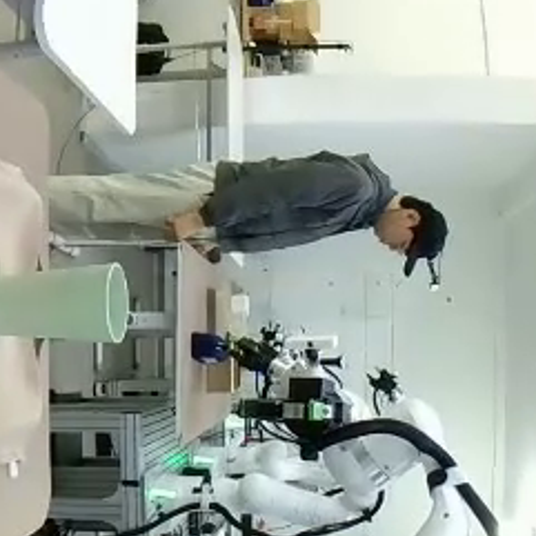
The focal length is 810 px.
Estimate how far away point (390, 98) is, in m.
4.312
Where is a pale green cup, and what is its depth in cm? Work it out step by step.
Location: (63, 303)
Edge pixels: (57, 270), (57, 339)
Size in the image = 339 - 270 = 69 px
True size ≈ 7.5 cm
Depth = focal length · true size / size in the image = 810 · 7.5 / 69 = 88.0 cm
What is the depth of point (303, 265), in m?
5.837
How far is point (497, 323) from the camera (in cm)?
556.7
